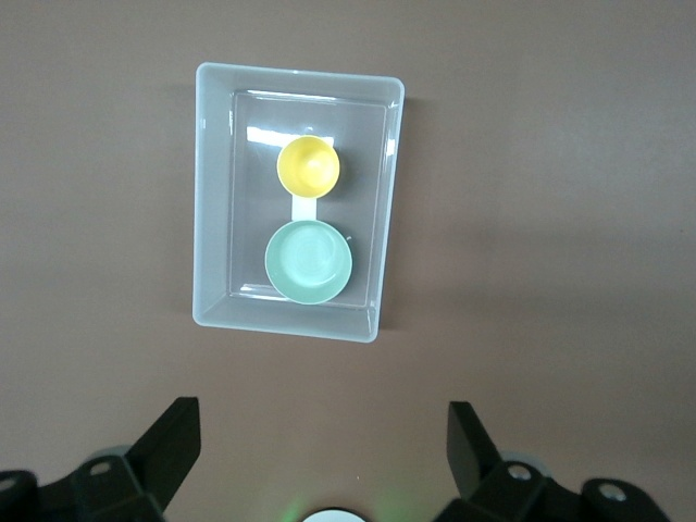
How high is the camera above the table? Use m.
0.613 m.
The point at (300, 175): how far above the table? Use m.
0.049 m.
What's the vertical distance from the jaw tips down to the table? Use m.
0.465 m.
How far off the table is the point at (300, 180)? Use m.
0.051 m.
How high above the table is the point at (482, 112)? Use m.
0.000 m.
